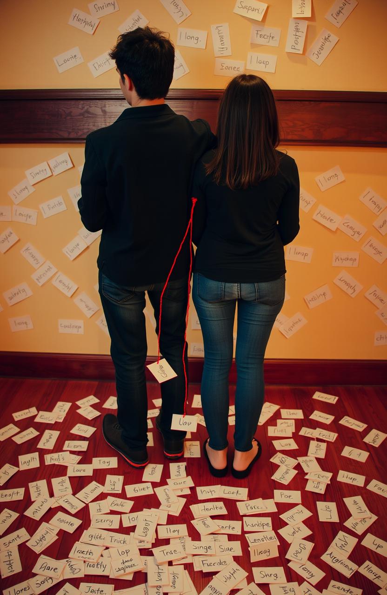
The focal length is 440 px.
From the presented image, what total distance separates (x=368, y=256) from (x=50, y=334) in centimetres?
160

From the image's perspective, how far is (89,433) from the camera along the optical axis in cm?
189

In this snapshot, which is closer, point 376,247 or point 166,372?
point 166,372

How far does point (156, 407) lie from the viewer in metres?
2.06

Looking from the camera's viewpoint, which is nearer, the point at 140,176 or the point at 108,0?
the point at 140,176

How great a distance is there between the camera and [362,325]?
2160 mm

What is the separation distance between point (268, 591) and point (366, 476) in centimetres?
62

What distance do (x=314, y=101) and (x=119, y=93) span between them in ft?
2.60

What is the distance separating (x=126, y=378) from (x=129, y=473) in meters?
0.41

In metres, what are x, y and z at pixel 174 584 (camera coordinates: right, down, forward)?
(-0.06, 0.84, 1.30)

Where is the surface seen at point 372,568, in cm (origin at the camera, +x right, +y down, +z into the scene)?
(55, 83, 135)

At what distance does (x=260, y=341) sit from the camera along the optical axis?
1.47 metres

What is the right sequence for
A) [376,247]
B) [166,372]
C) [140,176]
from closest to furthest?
[140,176]
[166,372]
[376,247]

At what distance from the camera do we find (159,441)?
1.86m

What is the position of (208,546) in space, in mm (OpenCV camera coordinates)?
(48, 793, 1406)

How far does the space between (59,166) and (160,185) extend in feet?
2.82

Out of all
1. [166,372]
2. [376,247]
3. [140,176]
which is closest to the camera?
[140,176]

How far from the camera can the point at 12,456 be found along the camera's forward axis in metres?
1.76

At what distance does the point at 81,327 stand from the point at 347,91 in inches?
62.9

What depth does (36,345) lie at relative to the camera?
227 centimetres

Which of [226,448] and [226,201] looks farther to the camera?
[226,448]

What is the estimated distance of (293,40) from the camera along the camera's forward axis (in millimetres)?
1756

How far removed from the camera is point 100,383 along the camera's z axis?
7.40 feet
